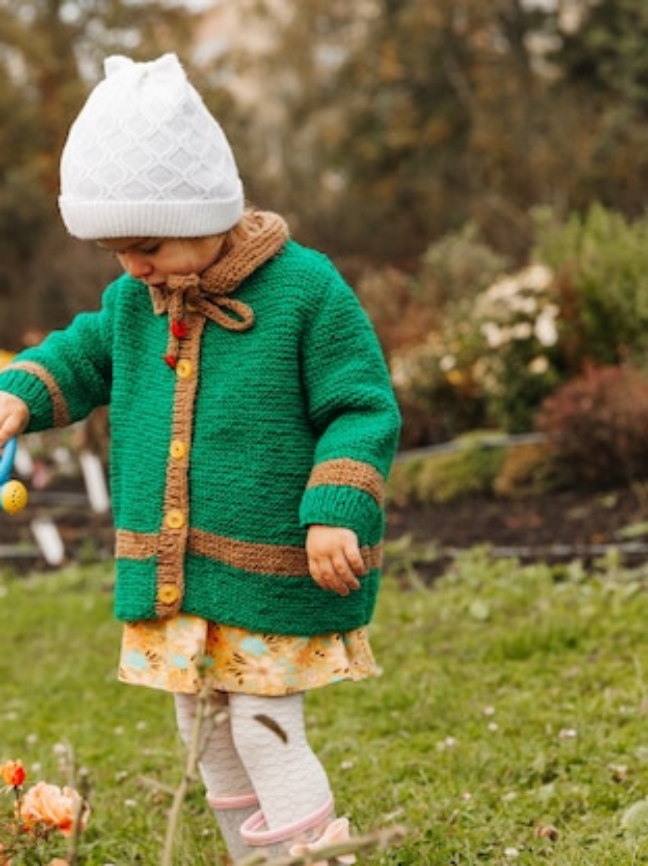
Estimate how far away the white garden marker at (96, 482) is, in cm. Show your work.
Opposite edges: (88, 450), (102, 515)
True size parallel to the image plane: about 39.9 cm
Size in the image = sqrt((102 - 88)^2 + (515 - 450)^2) = 66 px
Focal length: about 1310 px
Distance = focal length * true size / size in the image = 1310 * 39.9 / 66 = 792.0 cm
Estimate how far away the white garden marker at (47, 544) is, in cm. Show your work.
Opposite edges: (39, 517), (58, 565)
True size parallel to the image plane: about 27.0 cm
Size in the image = sqrt((58 - 39)^2 + (565 - 517)^2) = 52 px
Distance = focal length * true size / size in the image = 1310 * 27.0 / 52 = 680.2 cm
